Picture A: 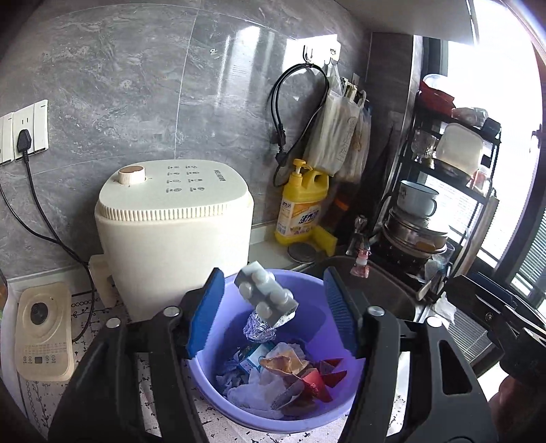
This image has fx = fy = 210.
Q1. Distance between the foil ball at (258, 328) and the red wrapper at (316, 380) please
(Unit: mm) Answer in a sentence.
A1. The real-world distance between the foil ball at (258, 328) and the red wrapper at (316, 380) is approximately 105 mm.

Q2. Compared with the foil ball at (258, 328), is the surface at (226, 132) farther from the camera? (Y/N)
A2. Y

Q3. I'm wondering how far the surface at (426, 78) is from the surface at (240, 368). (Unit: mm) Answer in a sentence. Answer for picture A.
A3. Going straight from the surface at (240, 368) to the surface at (426, 78) covers 886 mm.

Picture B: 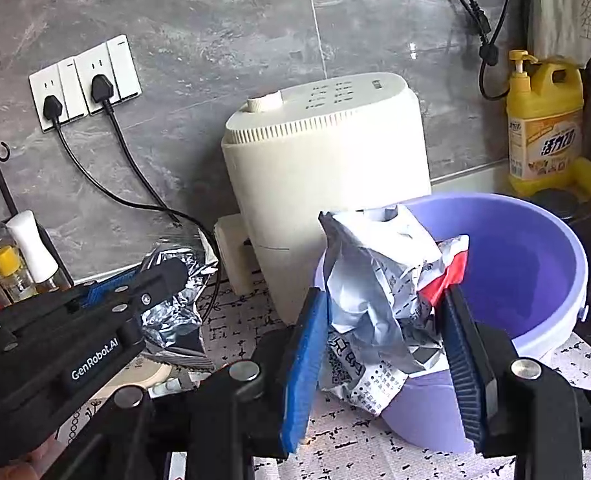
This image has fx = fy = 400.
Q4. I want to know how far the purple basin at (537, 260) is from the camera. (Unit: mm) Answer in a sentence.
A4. The camera depth at the purple basin at (537, 260) is 290 mm.

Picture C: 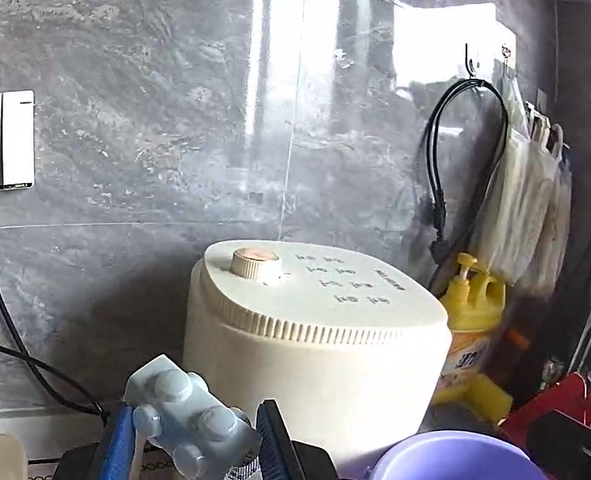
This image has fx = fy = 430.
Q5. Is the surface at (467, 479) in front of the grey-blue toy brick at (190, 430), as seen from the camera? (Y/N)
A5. N

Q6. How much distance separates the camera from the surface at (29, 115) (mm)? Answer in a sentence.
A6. The camera's distance to the surface at (29, 115) comes out to 308 mm.

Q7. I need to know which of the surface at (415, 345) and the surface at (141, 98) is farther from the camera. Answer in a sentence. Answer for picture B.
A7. Checking the surface at (415, 345) against the surface at (141, 98), the farther from the camera turns out to be the surface at (141, 98).

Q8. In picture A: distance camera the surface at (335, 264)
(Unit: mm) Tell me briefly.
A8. The depth of the surface at (335, 264) is 602 mm.

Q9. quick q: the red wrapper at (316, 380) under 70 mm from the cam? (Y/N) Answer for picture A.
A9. N

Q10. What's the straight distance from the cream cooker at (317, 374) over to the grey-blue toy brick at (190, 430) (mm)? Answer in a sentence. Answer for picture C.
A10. The distance of the cream cooker at (317, 374) from the grey-blue toy brick at (190, 430) is about 158 mm.

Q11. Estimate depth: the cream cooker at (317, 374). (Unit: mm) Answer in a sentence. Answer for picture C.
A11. The photo places the cream cooker at (317, 374) at a depth of 252 mm.

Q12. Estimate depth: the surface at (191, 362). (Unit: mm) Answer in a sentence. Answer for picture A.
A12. The camera is separated from the surface at (191, 362) by 136 mm.

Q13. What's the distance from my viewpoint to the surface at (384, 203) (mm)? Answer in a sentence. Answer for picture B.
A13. The surface at (384, 203) lies at roughly 355 mm from the camera.

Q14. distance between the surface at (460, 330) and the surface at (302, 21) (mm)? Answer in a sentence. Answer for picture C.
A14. The 3D distance between the surface at (460, 330) and the surface at (302, 21) comes to 459 mm.

